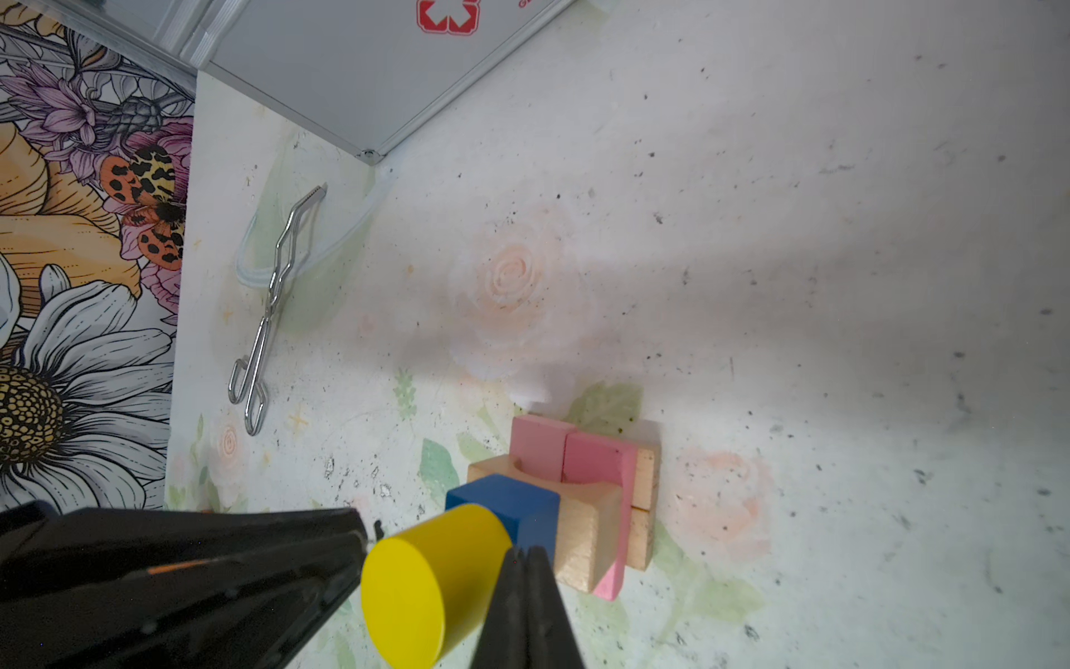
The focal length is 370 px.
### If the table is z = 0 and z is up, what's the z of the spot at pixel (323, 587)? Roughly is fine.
117 millimeters

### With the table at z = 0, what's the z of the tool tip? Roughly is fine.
102 millimeters

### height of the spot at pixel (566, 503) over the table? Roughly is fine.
60 millimeters

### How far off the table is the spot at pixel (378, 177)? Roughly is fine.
0 millimeters

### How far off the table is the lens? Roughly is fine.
185 millimeters

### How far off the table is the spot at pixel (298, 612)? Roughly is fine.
122 millimeters

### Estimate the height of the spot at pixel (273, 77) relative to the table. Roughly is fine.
83 millimeters

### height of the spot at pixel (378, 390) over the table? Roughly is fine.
0 millimeters

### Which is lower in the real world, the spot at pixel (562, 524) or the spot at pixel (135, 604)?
the spot at pixel (562, 524)

